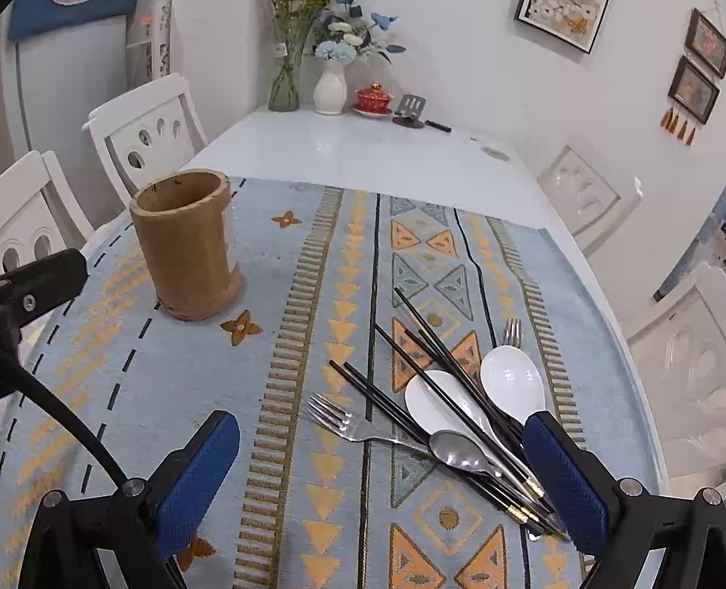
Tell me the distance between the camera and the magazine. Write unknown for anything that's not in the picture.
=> unknown
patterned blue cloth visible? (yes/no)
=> Yes.
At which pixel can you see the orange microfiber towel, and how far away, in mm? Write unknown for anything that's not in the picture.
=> unknown
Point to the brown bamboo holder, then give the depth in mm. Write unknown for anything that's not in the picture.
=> column 185, row 244, 250 mm
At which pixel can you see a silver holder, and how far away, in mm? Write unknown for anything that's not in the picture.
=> unknown
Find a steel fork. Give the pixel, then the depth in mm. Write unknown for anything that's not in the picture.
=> column 341, row 423, 259 mm
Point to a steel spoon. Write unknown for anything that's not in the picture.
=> column 459, row 450
